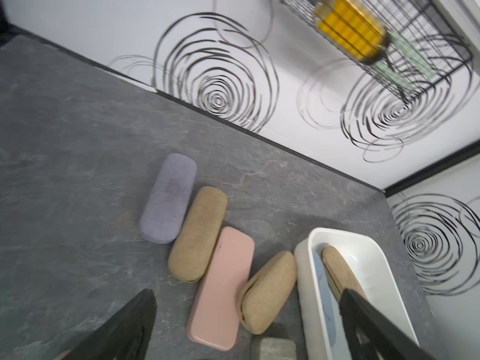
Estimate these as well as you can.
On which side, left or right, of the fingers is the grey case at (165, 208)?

Should be left.

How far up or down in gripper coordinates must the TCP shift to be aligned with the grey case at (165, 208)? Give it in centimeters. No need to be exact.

The up/down move of the end effector in its own frame that lines it up with the grey case at (165, 208) is 9 centimeters down.

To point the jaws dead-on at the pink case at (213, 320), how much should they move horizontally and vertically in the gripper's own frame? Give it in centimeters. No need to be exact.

The alignment correction needed for the pink case at (213, 320) in the gripper's own frame is 5 centimeters to the left and 20 centimeters down.

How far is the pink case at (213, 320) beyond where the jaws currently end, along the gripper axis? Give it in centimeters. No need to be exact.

Around 11 centimeters to go.

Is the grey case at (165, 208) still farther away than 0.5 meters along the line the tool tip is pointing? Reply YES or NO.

NO

